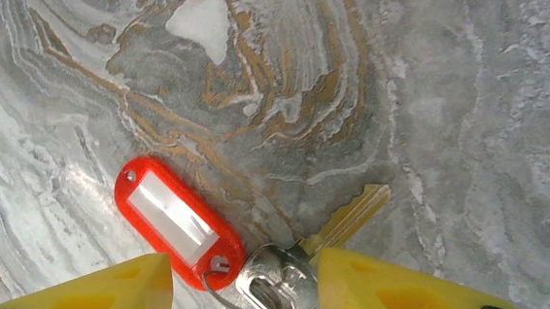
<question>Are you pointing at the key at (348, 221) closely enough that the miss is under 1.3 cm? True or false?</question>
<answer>false</answer>
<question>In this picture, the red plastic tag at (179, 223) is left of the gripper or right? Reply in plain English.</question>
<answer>To line up with the red plastic tag at (179, 223), the gripper must shift left.</answer>
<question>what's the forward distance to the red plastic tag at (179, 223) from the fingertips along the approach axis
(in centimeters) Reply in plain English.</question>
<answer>The approach depth from the fingertips to the red plastic tag at (179, 223) is about 2.4 cm.</answer>
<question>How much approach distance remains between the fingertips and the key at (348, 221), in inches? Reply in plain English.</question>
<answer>For the fingertips to be even with the key at (348, 221), the arm must advance 0.7 in.</answer>
